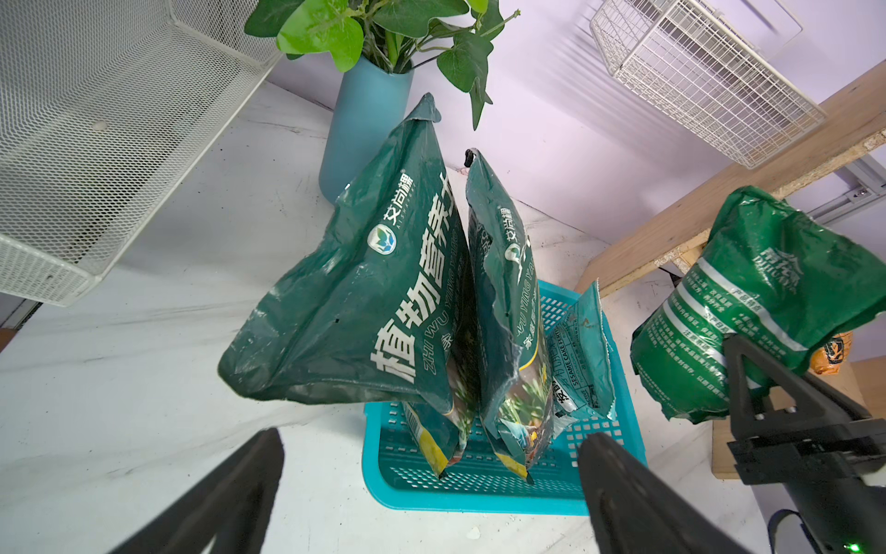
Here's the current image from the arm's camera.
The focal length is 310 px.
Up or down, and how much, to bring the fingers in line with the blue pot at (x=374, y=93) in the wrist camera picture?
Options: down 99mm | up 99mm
up 99mm
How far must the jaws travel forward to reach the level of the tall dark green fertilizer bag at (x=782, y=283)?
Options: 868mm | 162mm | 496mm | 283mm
162mm
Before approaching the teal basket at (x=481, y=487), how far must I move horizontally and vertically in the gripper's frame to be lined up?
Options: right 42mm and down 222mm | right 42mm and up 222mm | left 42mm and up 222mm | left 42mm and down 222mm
right 42mm and down 222mm
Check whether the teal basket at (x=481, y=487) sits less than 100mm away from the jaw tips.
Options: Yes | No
No
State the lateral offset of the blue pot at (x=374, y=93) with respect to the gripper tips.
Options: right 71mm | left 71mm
left 71mm
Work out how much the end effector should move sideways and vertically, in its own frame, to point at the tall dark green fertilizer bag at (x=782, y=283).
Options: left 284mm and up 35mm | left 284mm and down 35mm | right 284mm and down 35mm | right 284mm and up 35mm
right 284mm and down 35mm
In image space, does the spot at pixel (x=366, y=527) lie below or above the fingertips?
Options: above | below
below
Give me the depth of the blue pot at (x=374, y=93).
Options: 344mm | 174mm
344mm
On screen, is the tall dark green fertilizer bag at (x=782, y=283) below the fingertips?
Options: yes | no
no
